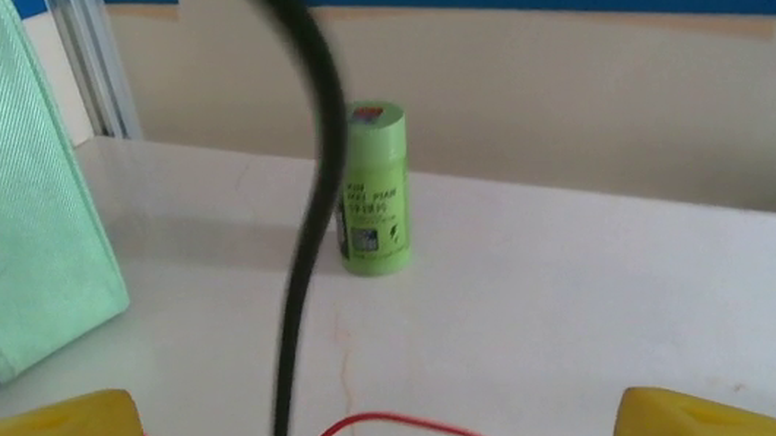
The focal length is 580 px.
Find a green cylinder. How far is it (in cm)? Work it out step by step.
Location: (373, 220)
Edge pixels: (373, 101), (373, 274)
Span in the image = 274 - 101 = 173 px
Actual span ≈ 11.3 cm
Distance = focal length * actual span / span in the image = 580 * 11.3 / 173 = 37.9 cm
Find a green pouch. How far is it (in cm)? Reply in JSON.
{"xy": [9, 272], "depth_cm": 28.7}
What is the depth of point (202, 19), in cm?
58.4
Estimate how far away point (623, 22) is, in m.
0.45
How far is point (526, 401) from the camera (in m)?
0.29
